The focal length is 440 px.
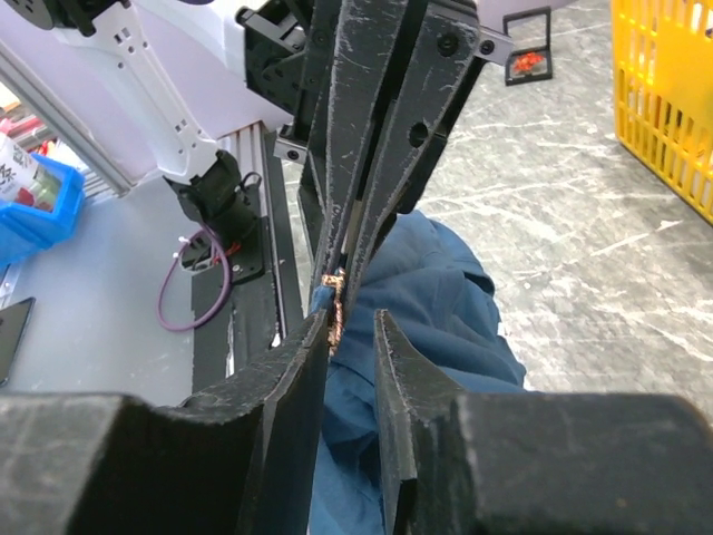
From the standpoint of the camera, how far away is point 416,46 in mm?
156

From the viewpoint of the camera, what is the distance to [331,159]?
0.167 meters

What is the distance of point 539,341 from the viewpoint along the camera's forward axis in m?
0.430

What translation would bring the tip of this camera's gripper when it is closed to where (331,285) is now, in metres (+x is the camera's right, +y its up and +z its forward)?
(-0.007, 0.011, 0.015)

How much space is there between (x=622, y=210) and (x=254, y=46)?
1.395ft

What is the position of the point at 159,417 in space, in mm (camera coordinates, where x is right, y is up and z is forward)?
(-19, -14, 41)

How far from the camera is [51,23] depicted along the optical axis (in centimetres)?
37.1

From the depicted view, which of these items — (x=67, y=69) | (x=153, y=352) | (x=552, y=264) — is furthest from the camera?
(x=67, y=69)

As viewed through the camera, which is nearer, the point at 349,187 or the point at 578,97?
the point at 349,187

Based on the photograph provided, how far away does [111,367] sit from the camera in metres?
0.587

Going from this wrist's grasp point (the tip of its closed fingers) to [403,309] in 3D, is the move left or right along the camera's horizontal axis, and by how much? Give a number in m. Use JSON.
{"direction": "right", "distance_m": 0.025}

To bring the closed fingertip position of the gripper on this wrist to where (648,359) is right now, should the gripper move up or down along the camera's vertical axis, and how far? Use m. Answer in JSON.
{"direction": "down", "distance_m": 0.066}

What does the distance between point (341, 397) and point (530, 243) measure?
38.8 cm

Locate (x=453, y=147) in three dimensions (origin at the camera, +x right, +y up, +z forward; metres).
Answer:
(0.131, 0.172, 0.641)

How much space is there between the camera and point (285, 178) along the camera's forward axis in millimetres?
726

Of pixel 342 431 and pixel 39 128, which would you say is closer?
pixel 342 431

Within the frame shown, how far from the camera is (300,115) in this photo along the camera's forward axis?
0.212 meters

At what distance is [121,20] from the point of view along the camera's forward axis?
404 mm

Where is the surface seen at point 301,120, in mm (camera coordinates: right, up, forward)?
(-31, 71, 214)

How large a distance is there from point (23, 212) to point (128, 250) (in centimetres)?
20.6

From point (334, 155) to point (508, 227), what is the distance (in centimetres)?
40.2

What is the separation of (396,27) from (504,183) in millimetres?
450

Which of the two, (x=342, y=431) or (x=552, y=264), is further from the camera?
(x=552, y=264)

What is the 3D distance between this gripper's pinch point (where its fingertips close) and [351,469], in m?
0.078

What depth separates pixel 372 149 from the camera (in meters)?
0.169

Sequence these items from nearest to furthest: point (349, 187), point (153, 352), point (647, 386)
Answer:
point (349, 187), point (647, 386), point (153, 352)

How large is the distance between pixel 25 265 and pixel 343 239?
905 millimetres
